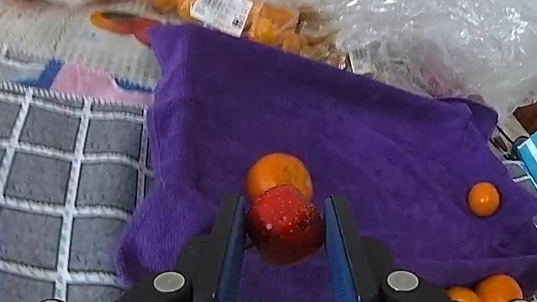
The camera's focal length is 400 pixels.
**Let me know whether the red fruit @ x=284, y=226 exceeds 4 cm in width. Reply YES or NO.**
NO

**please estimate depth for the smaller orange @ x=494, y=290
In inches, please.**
approximately 9.3 in

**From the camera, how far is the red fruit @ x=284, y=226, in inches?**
approximately 4.5 in

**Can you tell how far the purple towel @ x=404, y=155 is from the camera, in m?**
approximately 0.359 m

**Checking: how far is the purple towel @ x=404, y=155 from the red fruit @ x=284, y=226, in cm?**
approximately 27.0 cm

